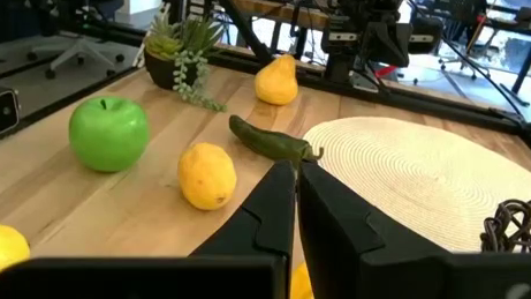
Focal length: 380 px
Which direction, right or left in the image, do you nudge the yellow-green fruit at pixel 206,172 to move it nearer the green apple? -> left
If the yellow-green fruit at pixel 206,172 is tapped gently on its left side as the camera sees it, so it shifts a bit, are the green apple and the yellow-green fruit at pixel 206,172 closer together or further apart afterwards? -> further apart
After a quarter turn clockwise of the image, which of the yellow-green fruit at pixel 206,172 or the green apple lies closer to the right edge? -> the green apple
